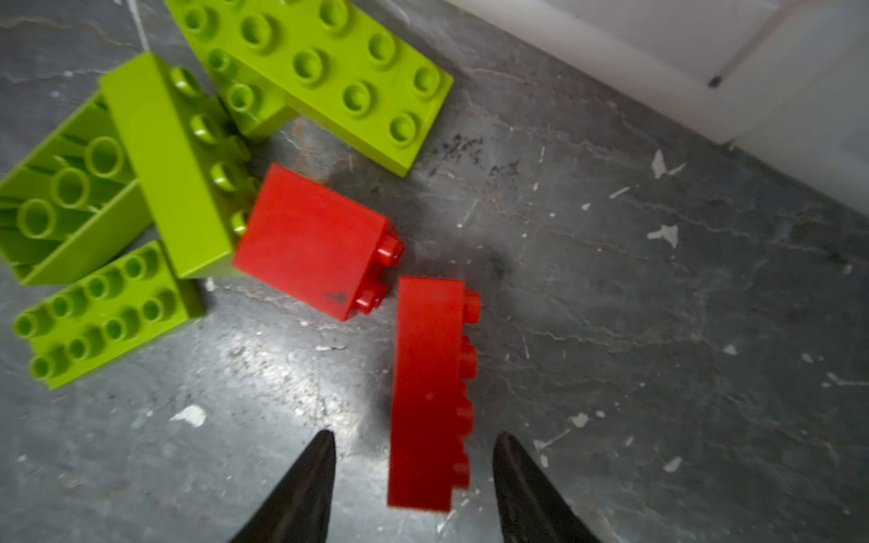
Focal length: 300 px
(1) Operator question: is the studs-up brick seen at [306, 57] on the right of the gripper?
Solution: no
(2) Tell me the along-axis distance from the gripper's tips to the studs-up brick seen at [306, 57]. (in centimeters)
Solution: about 4.8 cm
